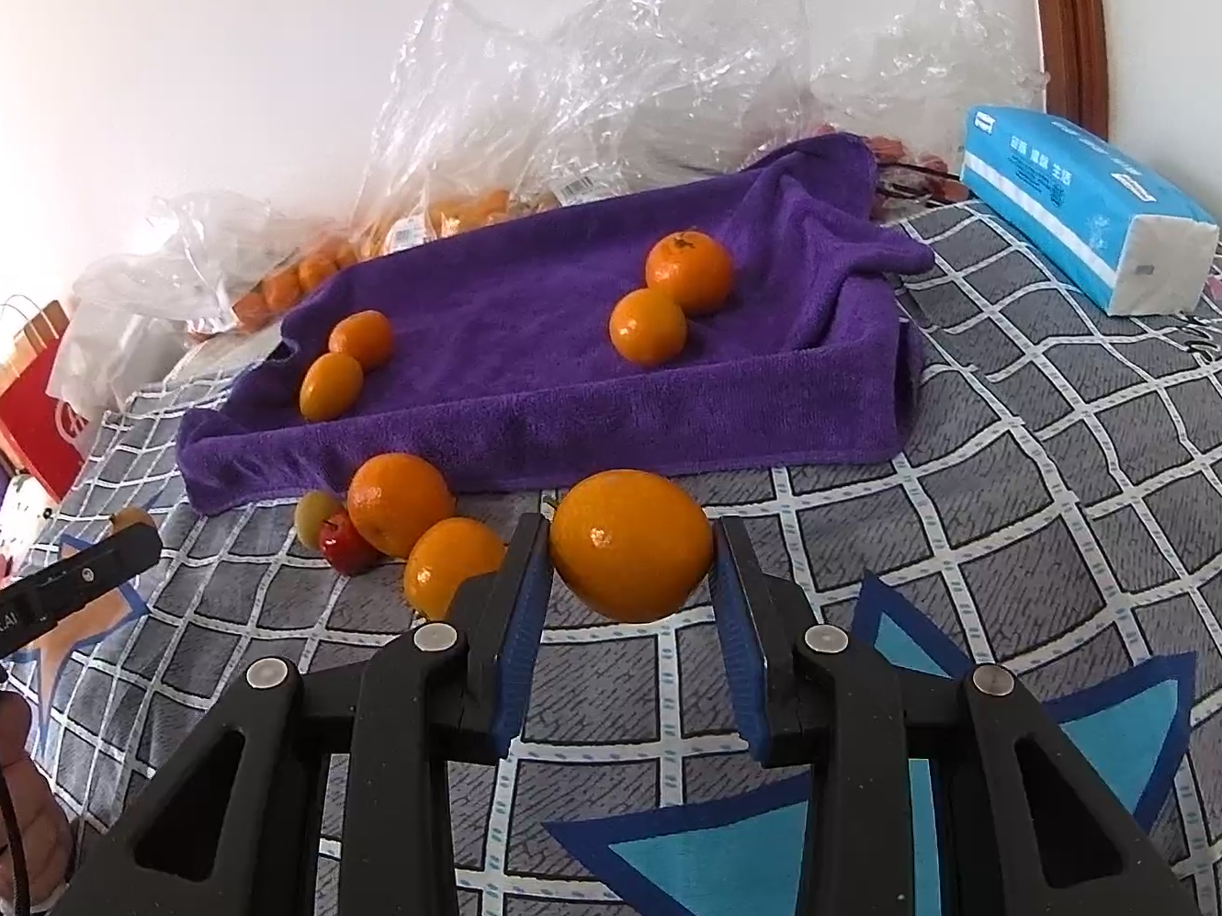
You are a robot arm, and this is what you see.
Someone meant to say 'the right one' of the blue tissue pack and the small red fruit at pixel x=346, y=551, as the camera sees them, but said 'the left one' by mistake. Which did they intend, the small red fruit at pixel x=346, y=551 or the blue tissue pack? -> The blue tissue pack.
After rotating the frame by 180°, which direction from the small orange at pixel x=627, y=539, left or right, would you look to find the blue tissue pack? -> Left.
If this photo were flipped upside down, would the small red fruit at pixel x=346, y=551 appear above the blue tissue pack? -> Yes.
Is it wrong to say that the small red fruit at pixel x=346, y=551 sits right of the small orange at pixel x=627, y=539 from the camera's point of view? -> Yes.
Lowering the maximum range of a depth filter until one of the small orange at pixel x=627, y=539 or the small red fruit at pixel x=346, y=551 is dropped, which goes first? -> The small red fruit.
